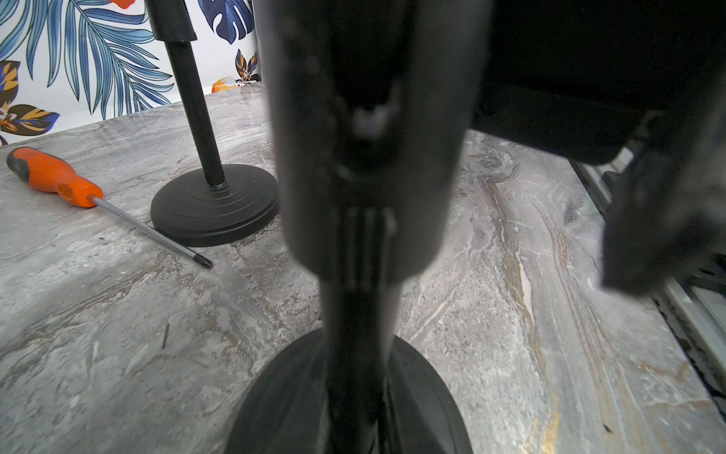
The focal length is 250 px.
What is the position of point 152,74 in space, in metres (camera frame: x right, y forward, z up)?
(-0.390, 0.449, 0.265)

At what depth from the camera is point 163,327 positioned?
0.156 metres

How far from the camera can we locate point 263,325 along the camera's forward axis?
163 mm

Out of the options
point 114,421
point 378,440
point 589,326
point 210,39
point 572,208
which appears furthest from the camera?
point 210,39

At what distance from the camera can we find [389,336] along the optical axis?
0.236 ft

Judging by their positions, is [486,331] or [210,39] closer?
[486,331]

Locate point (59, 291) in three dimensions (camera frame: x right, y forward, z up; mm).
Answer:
(-202, 167, -40)

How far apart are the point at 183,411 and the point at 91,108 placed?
0.509 m

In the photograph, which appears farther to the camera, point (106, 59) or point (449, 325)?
point (106, 59)

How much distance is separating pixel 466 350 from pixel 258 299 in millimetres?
140

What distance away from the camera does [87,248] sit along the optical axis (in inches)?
7.68

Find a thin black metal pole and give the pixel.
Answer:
[357, 314]

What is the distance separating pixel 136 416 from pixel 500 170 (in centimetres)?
41.6

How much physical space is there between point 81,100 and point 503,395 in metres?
0.628

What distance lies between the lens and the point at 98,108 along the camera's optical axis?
0.399m

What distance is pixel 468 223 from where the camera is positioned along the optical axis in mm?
263

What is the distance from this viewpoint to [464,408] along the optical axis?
0.461 ft

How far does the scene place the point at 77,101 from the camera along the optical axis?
14.68 inches
